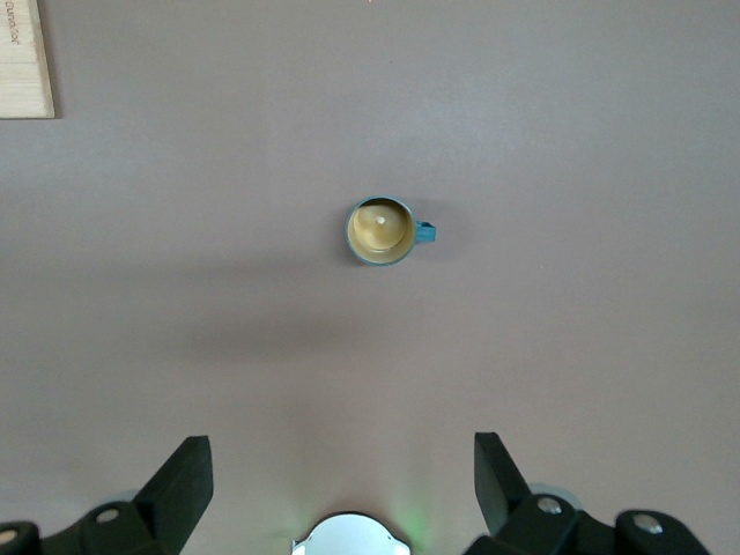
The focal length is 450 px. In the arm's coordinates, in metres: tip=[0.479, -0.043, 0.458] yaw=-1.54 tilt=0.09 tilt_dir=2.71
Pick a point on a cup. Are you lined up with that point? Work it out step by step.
Cup: pixel (384, 230)
Spot straight below the gripper: (374, 260)
Offset right in the image ≈ 0.013 m
Offset up in the image ≈ 0.037 m
Image right, in the arm's axes = (cos(yaw), sin(yaw)) = (cos(-1.54), sin(-1.54)) = (0.031, -1.000)
Image up, in the arm's axes = (-sin(yaw), cos(yaw)) = (1.000, 0.031)
Move = offset right · image right + offset up · image up = 0.013 · (0.031, -1.000) + 0.037 · (1.000, 0.031) = (0.037, -0.012) m
Target = tip + move = (0.479, -0.043) + (0.037, -0.012) = (0.516, -0.055) m
Length of the move = √(0.037² + (-0.012)²) = 0.039 m
Lined up (within 0.02 m)? 0.039 ≥ 0.02, so no
